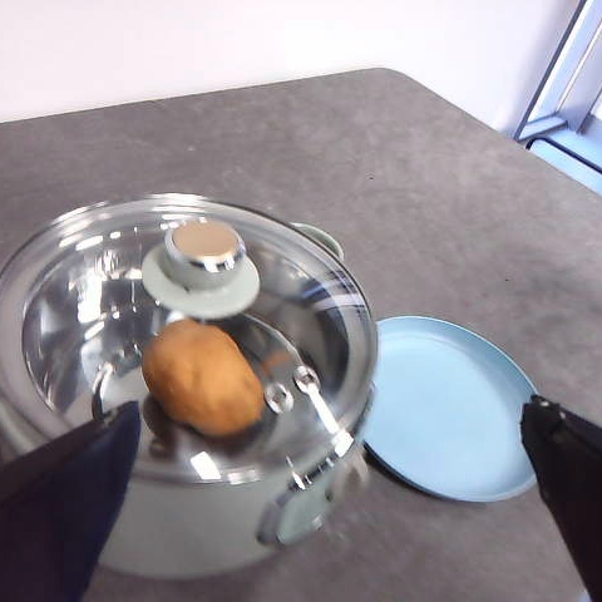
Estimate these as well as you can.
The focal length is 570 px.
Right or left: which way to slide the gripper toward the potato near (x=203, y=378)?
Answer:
Left for the potato near (x=203, y=378).
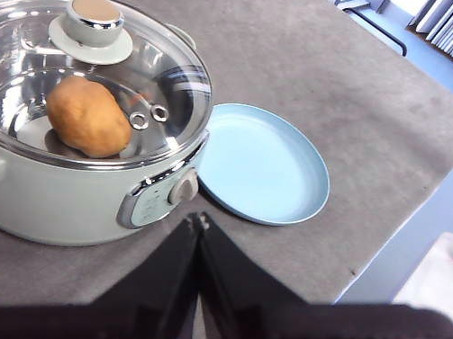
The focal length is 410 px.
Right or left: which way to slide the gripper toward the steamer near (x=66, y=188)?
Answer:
Left for the steamer near (x=66, y=188).
